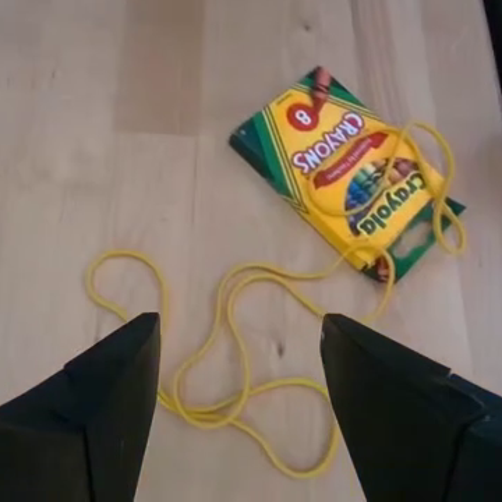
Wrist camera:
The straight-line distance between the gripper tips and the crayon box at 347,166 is 16 cm.
